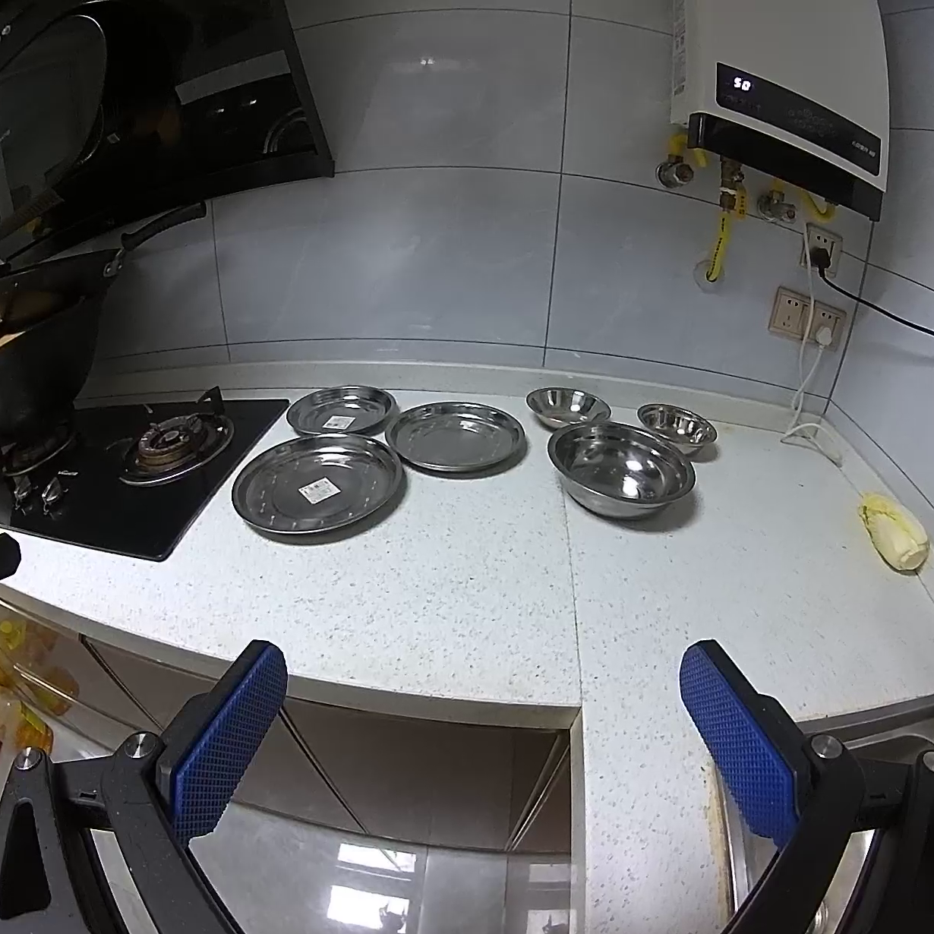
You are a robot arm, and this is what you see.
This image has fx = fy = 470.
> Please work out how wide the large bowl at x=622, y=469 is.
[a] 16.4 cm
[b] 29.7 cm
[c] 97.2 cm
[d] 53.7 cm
[a]
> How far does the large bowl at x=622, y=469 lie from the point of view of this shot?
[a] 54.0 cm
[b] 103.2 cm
[a]
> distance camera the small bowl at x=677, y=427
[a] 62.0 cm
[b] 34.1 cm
[a]
